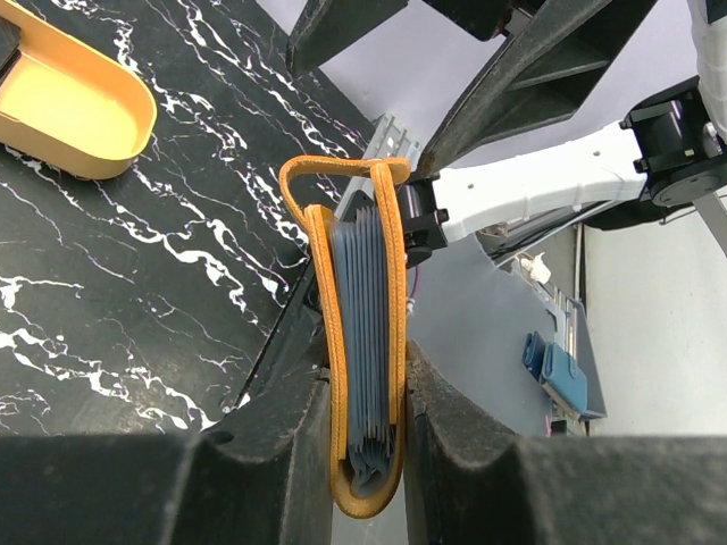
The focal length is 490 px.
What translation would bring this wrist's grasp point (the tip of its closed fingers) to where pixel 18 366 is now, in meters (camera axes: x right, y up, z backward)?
(-0.240, -0.046, -0.192)

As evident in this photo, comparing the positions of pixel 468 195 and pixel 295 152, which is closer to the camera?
pixel 468 195

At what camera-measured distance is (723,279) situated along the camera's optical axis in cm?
243.0

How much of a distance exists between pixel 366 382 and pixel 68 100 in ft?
1.460

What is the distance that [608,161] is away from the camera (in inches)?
17.79

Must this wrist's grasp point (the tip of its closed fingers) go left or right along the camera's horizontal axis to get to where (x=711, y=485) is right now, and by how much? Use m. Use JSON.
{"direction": "right", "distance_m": 0.020}

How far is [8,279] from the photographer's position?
1.166 feet

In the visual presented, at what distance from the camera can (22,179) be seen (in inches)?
15.16

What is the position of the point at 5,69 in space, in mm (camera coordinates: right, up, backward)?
(-285, 161, -395)

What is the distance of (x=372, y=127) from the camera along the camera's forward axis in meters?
0.744

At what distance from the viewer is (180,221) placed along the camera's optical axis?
46.6 cm

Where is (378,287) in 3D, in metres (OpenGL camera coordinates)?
(0.003, -0.003, -0.107)

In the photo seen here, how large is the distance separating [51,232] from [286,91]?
356 millimetres

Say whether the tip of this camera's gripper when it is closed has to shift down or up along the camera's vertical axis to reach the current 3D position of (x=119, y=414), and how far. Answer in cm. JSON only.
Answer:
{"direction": "down", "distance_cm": 8.9}

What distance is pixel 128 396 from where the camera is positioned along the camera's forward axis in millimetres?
382

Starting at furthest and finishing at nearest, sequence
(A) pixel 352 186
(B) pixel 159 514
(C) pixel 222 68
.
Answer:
(A) pixel 352 186, (C) pixel 222 68, (B) pixel 159 514

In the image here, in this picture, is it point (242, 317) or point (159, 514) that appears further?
point (242, 317)

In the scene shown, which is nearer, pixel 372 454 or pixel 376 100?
pixel 372 454

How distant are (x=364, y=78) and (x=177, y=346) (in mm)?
499

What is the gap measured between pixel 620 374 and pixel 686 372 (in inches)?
12.60

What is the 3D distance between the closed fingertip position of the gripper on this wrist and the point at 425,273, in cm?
56.0

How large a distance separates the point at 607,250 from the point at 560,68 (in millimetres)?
3402

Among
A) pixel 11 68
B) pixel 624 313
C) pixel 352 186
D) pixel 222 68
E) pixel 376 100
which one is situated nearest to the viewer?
pixel 11 68

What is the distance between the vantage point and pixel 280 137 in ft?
1.967

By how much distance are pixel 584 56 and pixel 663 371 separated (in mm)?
2668

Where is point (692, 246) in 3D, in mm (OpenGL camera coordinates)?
(1847, 144, -2685)

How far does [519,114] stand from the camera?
0.178 metres
